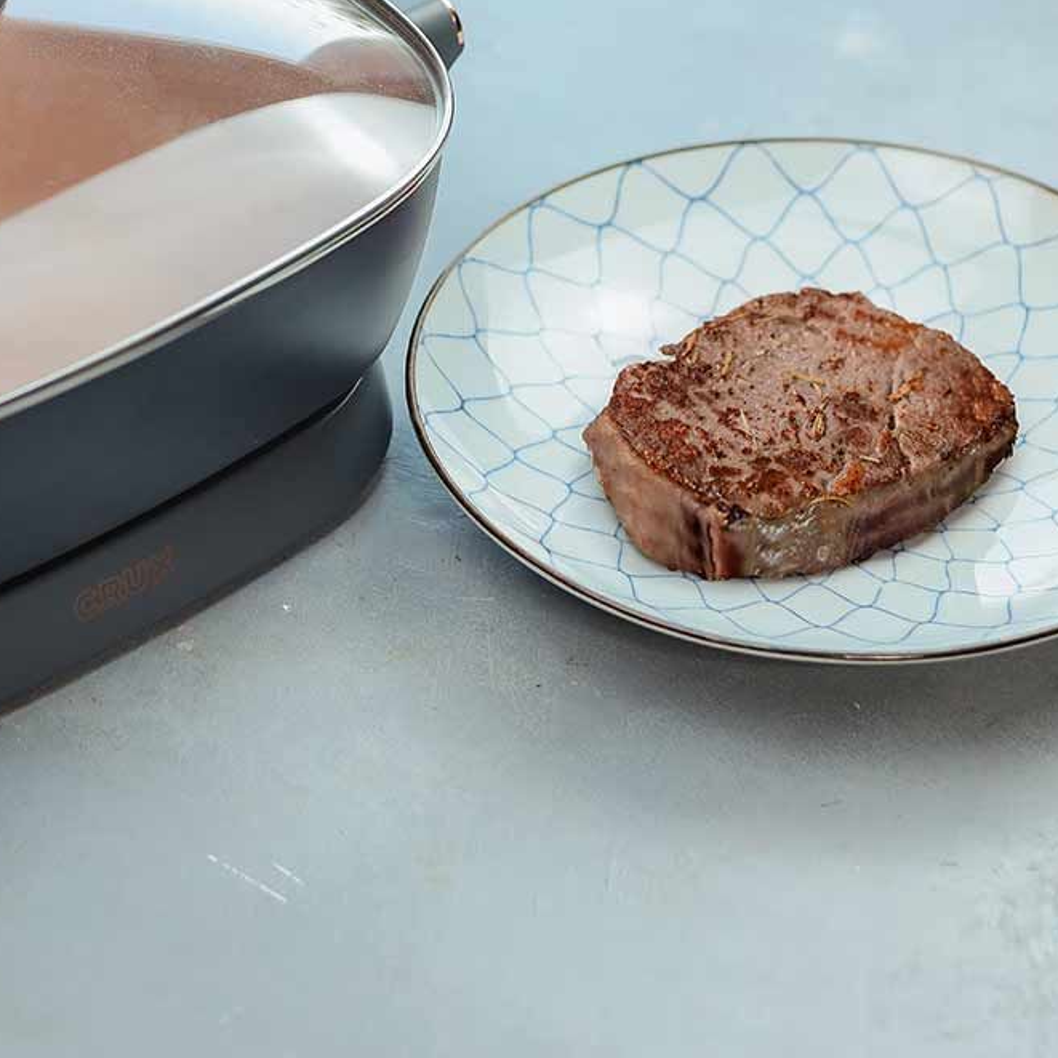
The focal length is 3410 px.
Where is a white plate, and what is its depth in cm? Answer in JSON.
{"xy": [909, 255], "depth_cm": 109.4}
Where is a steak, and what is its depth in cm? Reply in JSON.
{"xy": [796, 437], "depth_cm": 97.6}
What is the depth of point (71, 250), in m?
0.913
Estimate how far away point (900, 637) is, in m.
0.940
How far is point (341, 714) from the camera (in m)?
0.963
